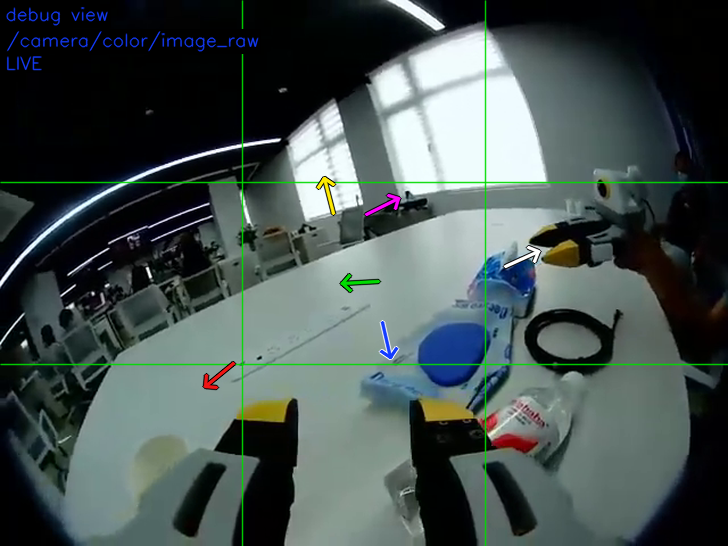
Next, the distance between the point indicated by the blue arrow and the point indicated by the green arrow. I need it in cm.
38.9

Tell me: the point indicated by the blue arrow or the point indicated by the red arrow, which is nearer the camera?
point indicated by the blue arrow

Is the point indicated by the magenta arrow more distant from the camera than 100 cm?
Yes.

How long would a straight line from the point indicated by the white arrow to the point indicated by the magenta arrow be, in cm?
214.0

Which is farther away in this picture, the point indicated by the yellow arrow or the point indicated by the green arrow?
point indicated by the yellow arrow

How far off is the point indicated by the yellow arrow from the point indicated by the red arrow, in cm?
381.8

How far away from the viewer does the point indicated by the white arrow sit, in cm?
52.8

